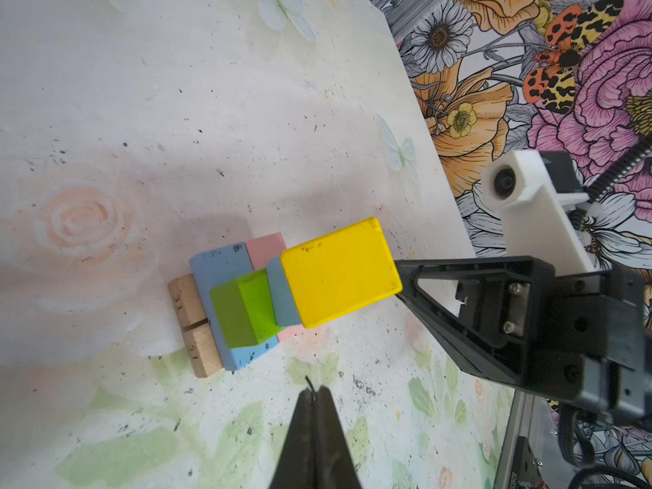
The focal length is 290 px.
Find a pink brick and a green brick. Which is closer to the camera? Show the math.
Pink brick: at (265, 247), depth ≈ 17.8 cm
Green brick: at (242, 300), depth ≈ 12.5 cm
Depths: 12.5 < 17.8
Answer: green brick
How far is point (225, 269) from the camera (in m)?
0.155
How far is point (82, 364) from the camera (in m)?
0.128
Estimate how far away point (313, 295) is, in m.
0.103
